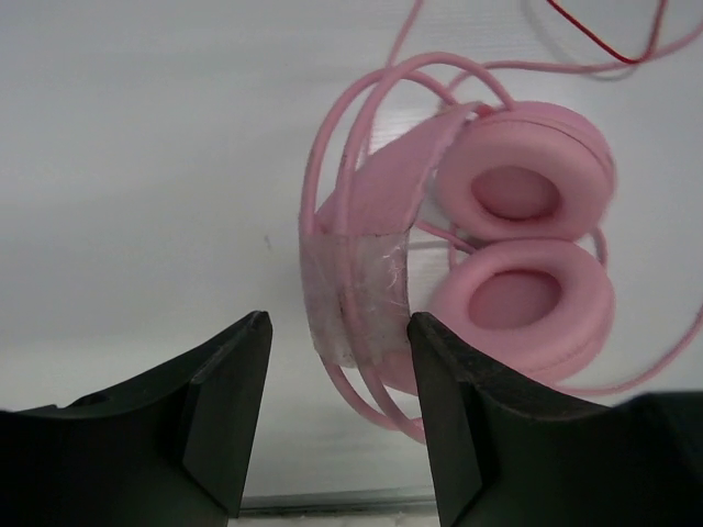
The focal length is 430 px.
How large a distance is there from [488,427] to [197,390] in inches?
2.14

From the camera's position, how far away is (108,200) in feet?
1.065

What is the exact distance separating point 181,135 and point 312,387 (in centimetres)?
21.4

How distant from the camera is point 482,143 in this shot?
0.759 ft

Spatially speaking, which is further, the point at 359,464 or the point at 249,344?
the point at 359,464

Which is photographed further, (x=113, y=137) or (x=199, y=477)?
(x=113, y=137)

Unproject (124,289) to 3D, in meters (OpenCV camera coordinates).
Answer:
(-0.174, 0.015, 0.322)

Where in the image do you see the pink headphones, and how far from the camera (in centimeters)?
[525, 195], 26.1 centimeters

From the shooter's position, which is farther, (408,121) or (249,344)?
(408,121)

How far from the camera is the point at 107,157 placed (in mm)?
326

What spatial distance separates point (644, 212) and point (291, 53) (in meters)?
0.291

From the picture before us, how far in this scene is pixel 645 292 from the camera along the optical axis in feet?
1.033

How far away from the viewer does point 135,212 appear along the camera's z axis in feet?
1.063

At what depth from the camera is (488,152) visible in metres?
0.233

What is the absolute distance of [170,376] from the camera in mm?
88

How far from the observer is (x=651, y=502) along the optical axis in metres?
0.033

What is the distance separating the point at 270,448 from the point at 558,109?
0.951 feet

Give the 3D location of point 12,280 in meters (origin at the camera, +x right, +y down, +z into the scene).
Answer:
(-0.261, 0.008, 0.324)
